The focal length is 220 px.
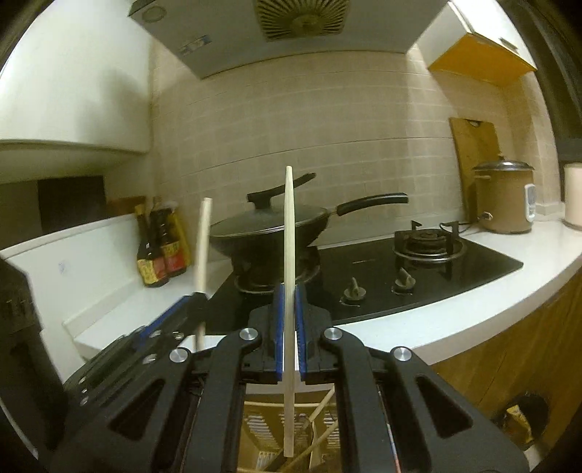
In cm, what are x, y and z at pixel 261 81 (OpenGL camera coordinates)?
(-10.8, 59.8, -70.6)

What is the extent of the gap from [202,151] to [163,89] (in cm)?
40.7

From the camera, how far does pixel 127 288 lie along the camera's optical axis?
0.559 metres

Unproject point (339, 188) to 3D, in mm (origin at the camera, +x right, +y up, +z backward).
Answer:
(180, 174, -779)

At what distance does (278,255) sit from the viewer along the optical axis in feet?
1.558

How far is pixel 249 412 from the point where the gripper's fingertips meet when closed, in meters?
0.143

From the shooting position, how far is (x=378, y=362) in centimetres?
6.6

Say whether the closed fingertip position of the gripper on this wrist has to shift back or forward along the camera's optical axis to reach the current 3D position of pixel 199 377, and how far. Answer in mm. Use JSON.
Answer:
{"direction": "back", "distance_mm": 70}

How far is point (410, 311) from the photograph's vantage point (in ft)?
1.012

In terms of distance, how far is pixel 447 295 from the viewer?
309mm

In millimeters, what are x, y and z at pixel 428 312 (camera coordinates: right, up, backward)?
(218, -119, -289)

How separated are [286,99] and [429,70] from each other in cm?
67.0

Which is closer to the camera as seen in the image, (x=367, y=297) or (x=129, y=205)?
(x=367, y=297)

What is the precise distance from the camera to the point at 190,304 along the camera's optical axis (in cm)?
12.8

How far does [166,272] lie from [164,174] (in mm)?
416

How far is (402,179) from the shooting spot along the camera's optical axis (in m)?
0.753

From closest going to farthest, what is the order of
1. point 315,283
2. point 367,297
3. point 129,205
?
point 367,297
point 315,283
point 129,205

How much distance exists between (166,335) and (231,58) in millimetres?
896

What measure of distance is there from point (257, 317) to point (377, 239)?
73.7cm

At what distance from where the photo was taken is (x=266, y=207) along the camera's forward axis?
0.540 m

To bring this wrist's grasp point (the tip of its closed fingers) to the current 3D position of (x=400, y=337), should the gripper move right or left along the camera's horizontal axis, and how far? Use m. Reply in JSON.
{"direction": "right", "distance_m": 0.151}

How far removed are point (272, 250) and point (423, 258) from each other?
0.357m

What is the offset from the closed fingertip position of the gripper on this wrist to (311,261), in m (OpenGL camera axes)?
(0.052, -0.025, -0.426)

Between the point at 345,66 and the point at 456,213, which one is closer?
the point at 345,66

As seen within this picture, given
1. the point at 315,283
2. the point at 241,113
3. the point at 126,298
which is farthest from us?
the point at 241,113

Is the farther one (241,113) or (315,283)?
(241,113)

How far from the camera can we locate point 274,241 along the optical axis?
0.432m
